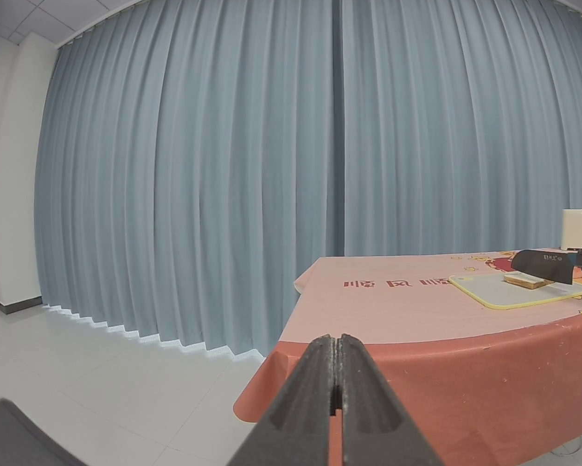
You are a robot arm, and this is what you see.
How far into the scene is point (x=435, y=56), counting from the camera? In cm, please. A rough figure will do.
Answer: around 109 cm
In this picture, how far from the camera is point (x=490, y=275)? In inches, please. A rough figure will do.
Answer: around 17 in
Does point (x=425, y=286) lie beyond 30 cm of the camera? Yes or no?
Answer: yes
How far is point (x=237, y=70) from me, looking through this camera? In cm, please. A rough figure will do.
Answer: around 130 cm
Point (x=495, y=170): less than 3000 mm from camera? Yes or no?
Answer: yes
